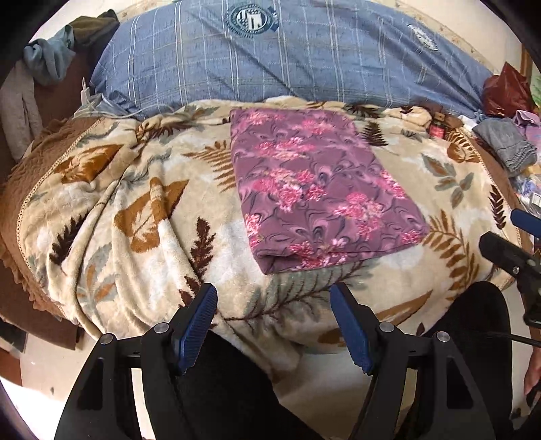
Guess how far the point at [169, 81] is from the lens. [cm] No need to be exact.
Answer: Roughly 42 cm
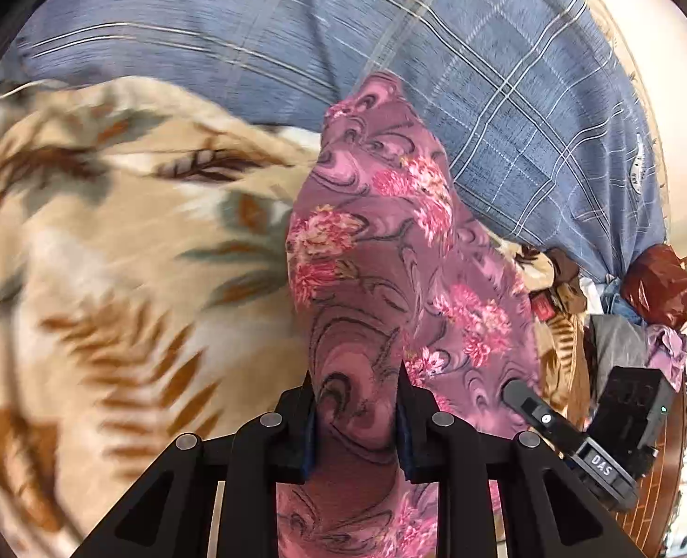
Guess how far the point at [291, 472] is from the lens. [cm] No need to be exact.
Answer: Roughly 6 cm
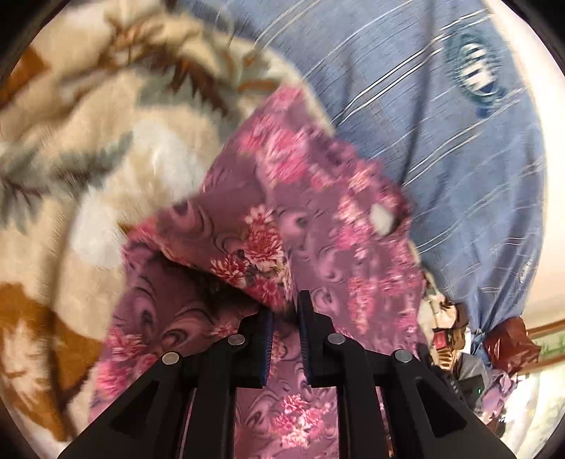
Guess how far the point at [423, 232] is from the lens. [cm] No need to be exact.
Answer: Roughly 35 cm
